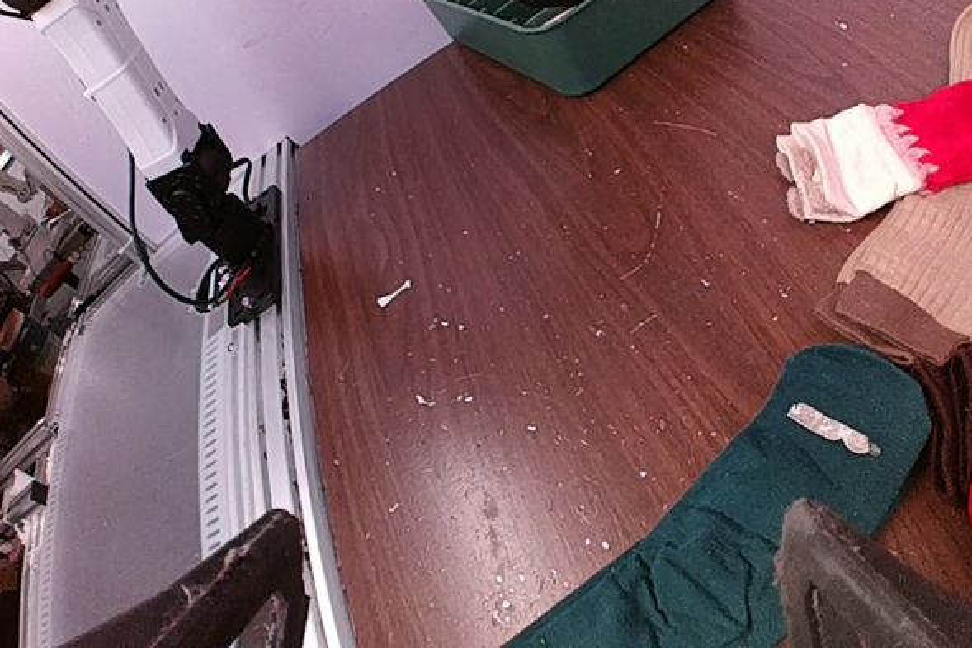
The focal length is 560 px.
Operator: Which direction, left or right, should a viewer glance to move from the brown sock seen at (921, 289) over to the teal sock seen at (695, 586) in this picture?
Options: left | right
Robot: left
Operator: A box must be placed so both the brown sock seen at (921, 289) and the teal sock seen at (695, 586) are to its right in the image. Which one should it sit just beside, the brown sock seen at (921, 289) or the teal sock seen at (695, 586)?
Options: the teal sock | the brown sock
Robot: the teal sock
